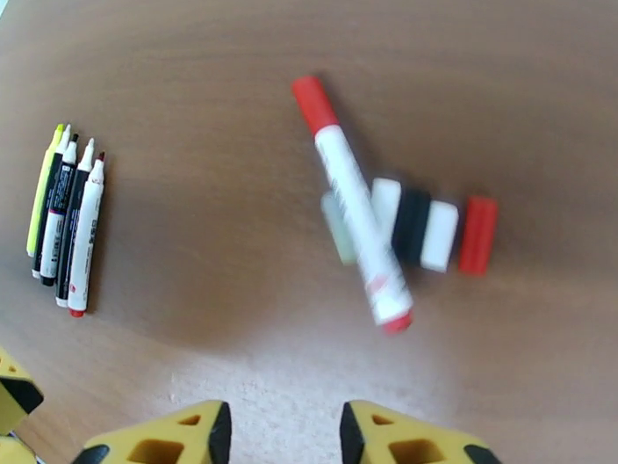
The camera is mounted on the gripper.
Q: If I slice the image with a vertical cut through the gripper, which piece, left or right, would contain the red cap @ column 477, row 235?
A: right
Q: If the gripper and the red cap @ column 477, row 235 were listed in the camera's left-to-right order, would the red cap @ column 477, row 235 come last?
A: yes
